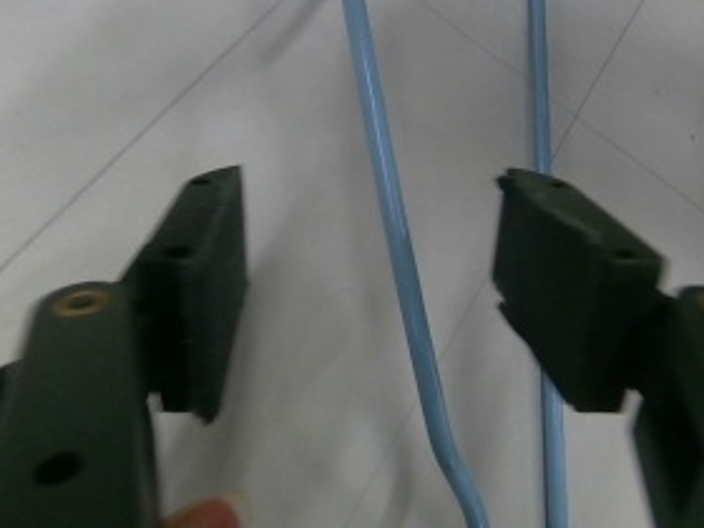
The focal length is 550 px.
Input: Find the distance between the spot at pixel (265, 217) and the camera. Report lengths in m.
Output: About 0.133 meters.
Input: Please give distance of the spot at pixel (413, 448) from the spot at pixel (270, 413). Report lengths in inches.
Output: approx 1.3 inches
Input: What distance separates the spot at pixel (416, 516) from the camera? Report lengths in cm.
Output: It's 12.0 centimeters away.
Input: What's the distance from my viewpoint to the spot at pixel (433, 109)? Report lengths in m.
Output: About 0.158 meters from the camera.
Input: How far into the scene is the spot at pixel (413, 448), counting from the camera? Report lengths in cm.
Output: About 12.5 centimeters.
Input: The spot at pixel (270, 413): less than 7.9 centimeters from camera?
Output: No
